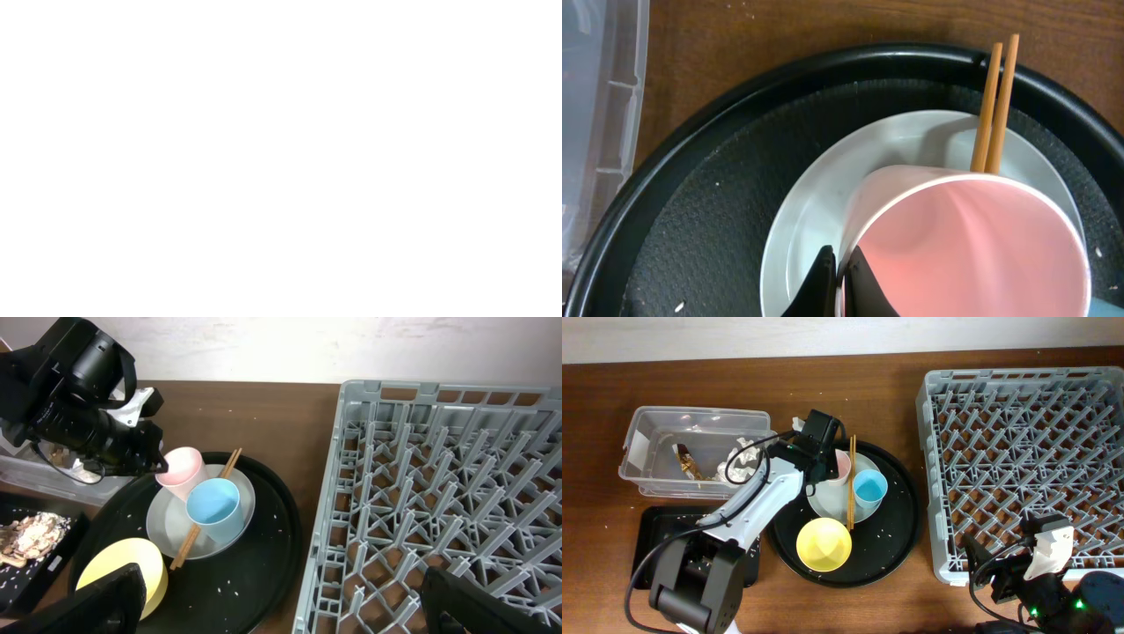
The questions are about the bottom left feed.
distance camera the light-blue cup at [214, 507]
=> 0.438 m
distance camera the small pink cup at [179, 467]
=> 0.455 m
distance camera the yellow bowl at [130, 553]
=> 0.426 m
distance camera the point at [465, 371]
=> 0.608 m
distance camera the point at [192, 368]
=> 0.770 m
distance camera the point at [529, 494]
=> 0.432 m
